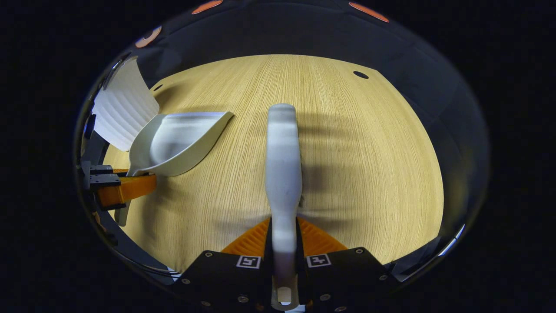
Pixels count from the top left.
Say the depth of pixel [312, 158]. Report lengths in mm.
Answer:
About 193 millimetres
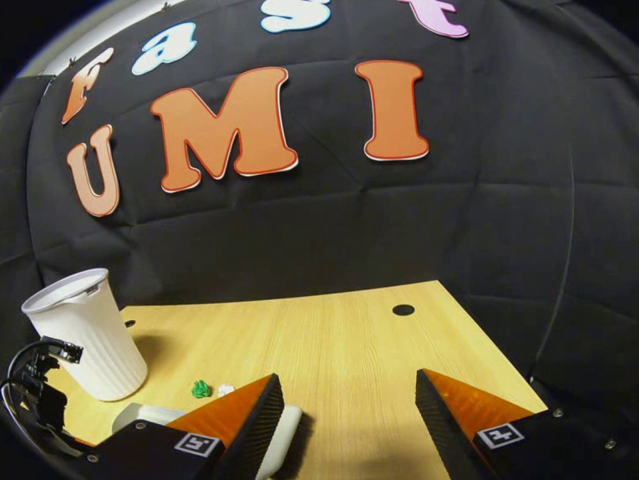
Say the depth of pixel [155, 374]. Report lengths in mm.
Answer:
About 379 millimetres
